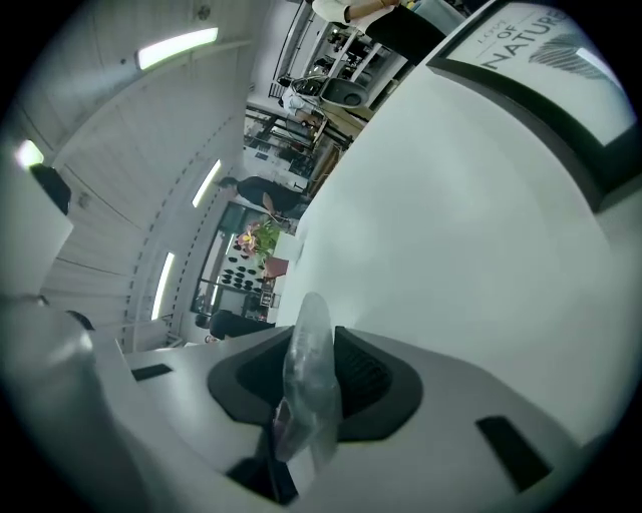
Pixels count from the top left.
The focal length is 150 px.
[request] Between the point at <213, 280> and the point at <342, 225>, what's closest to the camera?
[reply] That would be the point at <342, 225>.
[request] Which is further off, the point at <423, 329> or the point at <265, 300>?
[reply] The point at <265, 300> is deeper.
[request] Between the point at <423, 329> and the point at <211, 250>, what's the distance? I need it in metres. A rough figure will do.
[reply] Close to 5.2 m.
[request] The point at <399, 180> and the point at <211, 250>: which one is nearer to the camera?
[reply] the point at <399, 180>
[request] Give an estimate of the distance between the point at <265, 300> and the point at <295, 180>. I need it in metres. A rough figure will do.
[reply] roughly 4.1 m
[request] Give the depth of the point at <295, 180> relative to the camera. I need it in metres. A rough figure will do.
[reply] Around 4.9 m.
[request] How far from the point at <399, 180> is the point at <213, 280>? I need it in metres. A rough figure will do.
[reply] ~5.0 m
